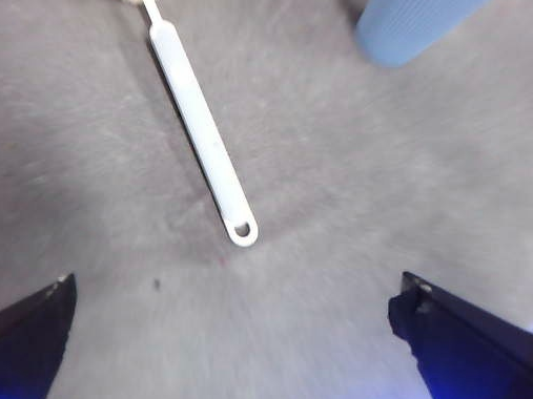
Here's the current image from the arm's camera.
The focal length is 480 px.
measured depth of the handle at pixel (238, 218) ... 30.9 centimetres.
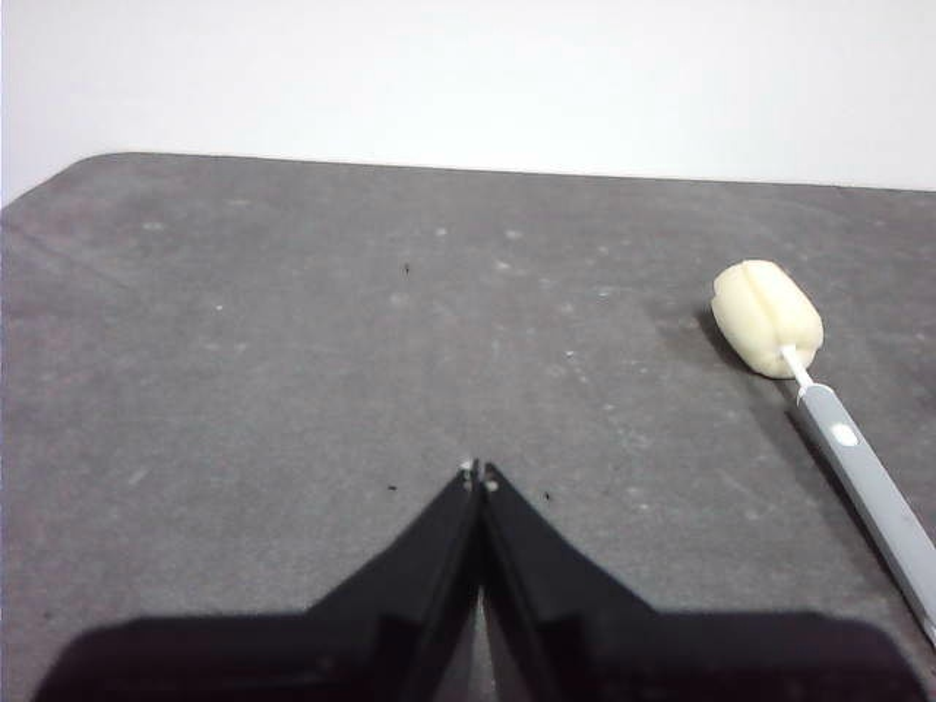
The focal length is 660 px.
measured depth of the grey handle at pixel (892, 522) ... 28.8 centimetres.
